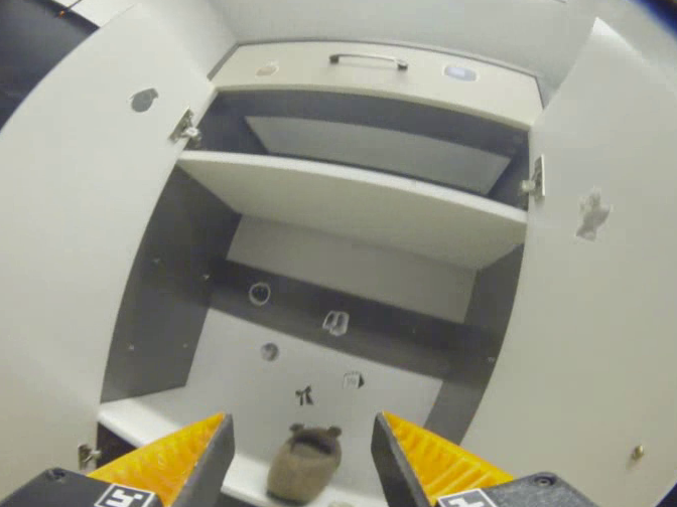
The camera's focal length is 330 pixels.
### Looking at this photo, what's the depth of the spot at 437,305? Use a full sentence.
The z-distance from the camera to the spot at 437,305 is 0.579 meters.

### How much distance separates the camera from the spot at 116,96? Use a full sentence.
Along the camera's viewing axis, the spot at 116,96 is 0.272 meters out.

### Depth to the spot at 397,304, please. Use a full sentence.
The image puts the spot at 397,304 at a depth of 0.592 meters.

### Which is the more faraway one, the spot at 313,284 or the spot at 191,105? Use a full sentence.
Between the spot at 313,284 and the spot at 191,105, the object deeper in the scene is the spot at 313,284.

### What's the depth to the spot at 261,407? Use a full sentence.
The camera is separated from the spot at 261,407 by 0.552 meters.

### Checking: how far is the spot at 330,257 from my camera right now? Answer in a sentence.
The distance between the camera and the spot at 330,257 comes out to 0.646 meters.

